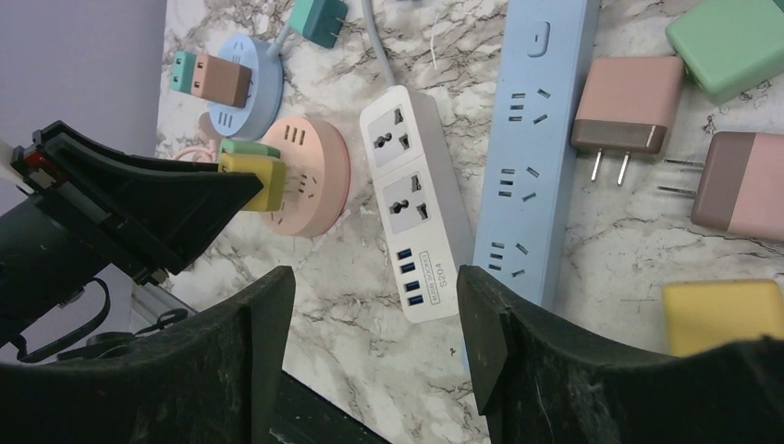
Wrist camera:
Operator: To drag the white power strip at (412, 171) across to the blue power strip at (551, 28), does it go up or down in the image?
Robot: Up
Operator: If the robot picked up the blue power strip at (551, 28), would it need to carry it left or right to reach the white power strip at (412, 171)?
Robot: Left
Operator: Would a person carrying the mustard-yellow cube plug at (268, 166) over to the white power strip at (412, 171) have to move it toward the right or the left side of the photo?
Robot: Right
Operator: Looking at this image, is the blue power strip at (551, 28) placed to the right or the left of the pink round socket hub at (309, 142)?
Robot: Right
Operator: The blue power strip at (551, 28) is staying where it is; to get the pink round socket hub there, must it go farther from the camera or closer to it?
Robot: Closer
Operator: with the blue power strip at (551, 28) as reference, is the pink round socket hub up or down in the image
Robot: Down
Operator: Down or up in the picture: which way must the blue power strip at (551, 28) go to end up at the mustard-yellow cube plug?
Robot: Down
